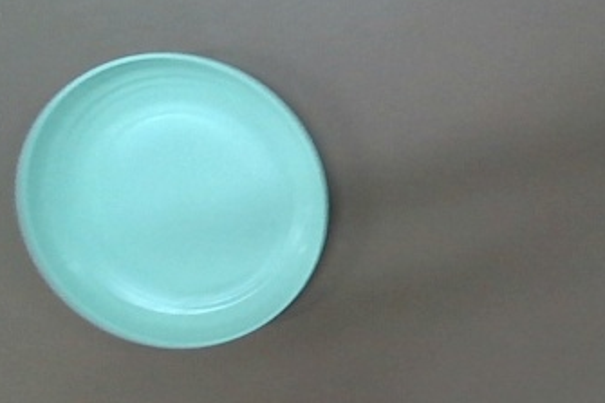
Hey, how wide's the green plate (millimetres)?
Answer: 199mm
